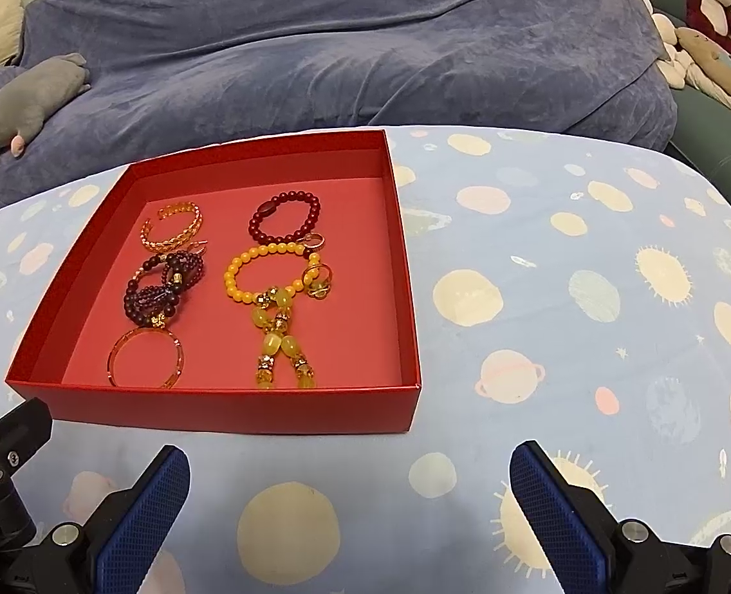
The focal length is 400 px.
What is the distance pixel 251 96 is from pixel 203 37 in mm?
490

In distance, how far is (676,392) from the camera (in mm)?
209

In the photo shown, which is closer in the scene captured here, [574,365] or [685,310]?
[574,365]

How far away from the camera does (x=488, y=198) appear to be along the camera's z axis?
1.103ft

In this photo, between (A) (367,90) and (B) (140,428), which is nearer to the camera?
(B) (140,428)

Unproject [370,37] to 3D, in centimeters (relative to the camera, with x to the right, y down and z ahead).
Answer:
(1.9, -69.4, 90.1)

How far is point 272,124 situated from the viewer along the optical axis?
786mm

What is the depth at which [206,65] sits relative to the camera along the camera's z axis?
2.750 ft

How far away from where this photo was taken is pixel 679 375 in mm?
217

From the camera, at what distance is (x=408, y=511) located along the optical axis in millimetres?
176

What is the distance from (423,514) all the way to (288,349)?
0.119 metres

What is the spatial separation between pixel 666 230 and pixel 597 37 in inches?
36.98

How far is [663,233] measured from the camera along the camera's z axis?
0.317 meters

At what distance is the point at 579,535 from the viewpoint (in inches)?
2.40

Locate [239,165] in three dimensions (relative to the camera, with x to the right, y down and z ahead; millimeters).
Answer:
(-112, -122, 338)

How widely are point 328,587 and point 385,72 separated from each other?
87.7 cm

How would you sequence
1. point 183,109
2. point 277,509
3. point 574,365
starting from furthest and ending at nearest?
1. point 183,109
2. point 574,365
3. point 277,509

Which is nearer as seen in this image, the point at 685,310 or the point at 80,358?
the point at 80,358

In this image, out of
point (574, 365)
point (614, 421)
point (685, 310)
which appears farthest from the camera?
point (685, 310)

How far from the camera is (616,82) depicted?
78.9cm

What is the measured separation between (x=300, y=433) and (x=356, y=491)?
0.042 meters

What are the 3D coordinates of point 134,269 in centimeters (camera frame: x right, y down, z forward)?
(-19.0, -2.7, 29.1)

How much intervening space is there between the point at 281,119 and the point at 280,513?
2.601ft
